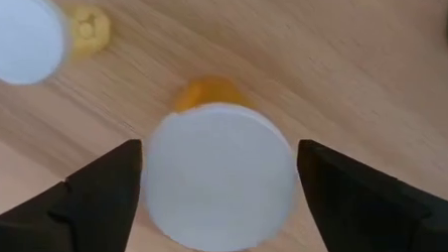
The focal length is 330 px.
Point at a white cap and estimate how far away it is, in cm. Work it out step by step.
Position in the image: (220, 177)
Edges: (142, 177), (297, 177)
Apparent size = 297 − 142 = 155 px
Actual size ≈ 4.5 cm
Depth = focal length × actual size / apparent size = 330 × 4.5 / 155 = 9.6 cm
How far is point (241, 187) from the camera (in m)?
0.094
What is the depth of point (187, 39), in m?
0.151
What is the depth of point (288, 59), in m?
0.153
